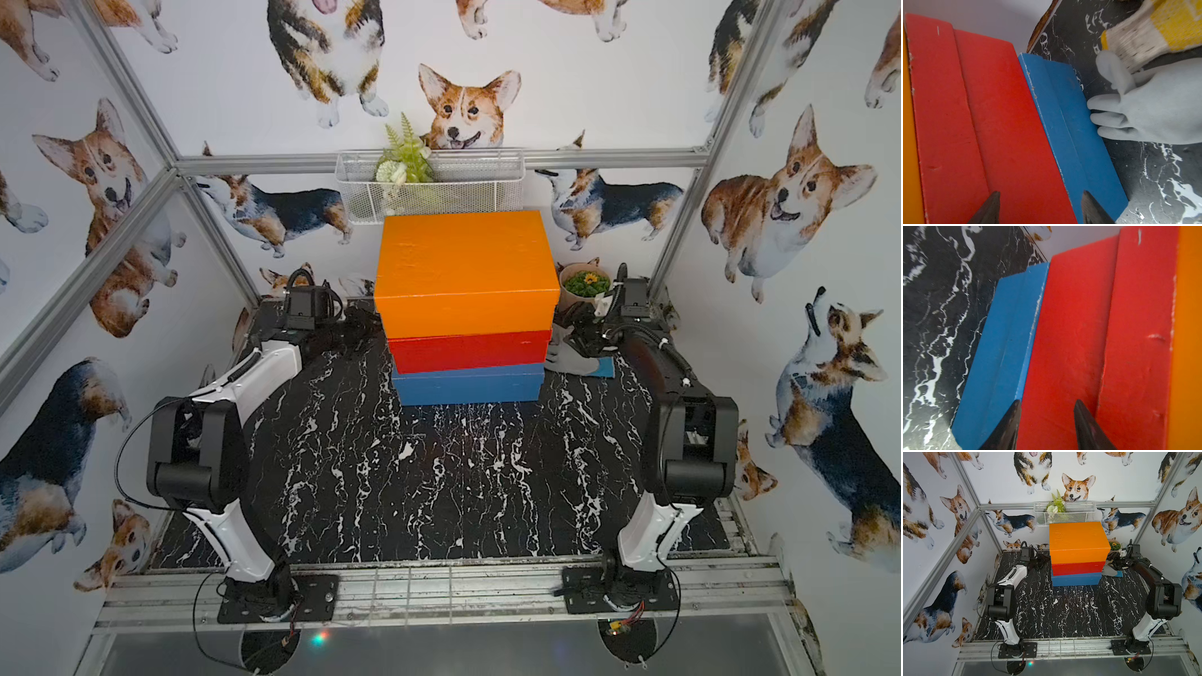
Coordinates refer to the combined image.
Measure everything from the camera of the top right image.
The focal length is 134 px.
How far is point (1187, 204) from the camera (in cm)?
16.1
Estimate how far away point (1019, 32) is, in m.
0.351
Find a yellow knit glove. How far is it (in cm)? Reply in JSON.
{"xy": [1166, 31], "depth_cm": 14.6}
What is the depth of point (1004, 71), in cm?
16.8
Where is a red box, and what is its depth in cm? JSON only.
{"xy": [1000, 123], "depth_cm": 13.8}
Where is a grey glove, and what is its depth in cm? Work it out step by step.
Location: (1177, 114)
Edge pixels: (1161, 143), (1165, 65)
Size in the image = sqrt((1165 - 1161)^2 + (143 - 65)^2) = 78 px
Real size ≈ 8.3 cm
Distance from the camera = focal length * real size / size in the image = 134 * 8.3 / 78 = 14.3 cm
